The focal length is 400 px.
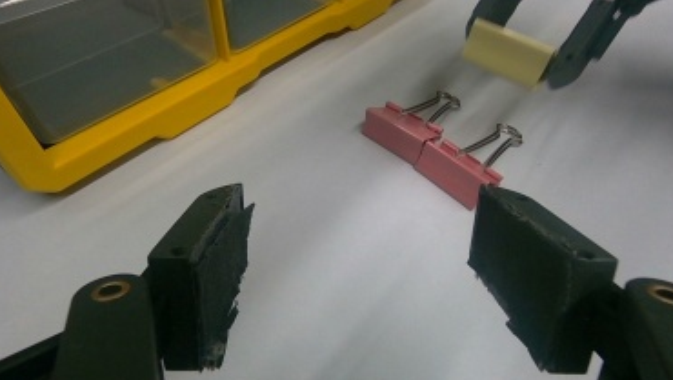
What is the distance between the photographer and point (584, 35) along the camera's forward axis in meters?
0.182

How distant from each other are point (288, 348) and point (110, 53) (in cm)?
17.1

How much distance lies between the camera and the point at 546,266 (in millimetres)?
75

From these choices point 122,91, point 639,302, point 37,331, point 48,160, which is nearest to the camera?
point 639,302

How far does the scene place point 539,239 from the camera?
0.078 meters

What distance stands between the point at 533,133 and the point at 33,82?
287 millimetres

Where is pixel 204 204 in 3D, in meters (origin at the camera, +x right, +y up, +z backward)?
(-0.030, -0.003, -0.089)

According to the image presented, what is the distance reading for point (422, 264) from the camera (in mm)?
198

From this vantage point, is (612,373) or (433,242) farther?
(433,242)

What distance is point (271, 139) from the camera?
25.1 centimetres

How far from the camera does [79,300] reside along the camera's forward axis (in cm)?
6.1

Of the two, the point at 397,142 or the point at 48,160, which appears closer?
the point at 48,160

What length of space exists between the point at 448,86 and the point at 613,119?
0.383 ft

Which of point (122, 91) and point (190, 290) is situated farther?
point (122, 91)

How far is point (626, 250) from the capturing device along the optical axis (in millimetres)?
209

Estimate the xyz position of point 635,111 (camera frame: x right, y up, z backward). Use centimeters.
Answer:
(21.6, 5.7, -28.9)

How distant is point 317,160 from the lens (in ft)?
0.788

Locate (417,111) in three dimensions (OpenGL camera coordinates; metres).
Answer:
(0.056, 0.054, -0.275)

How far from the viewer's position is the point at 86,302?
2.41 inches

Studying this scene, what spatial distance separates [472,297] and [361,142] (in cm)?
11.4

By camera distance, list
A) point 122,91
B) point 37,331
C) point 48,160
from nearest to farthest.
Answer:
point 37,331
point 48,160
point 122,91

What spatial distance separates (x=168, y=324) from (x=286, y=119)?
8.14 inches

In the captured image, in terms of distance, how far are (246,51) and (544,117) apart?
0.213 m
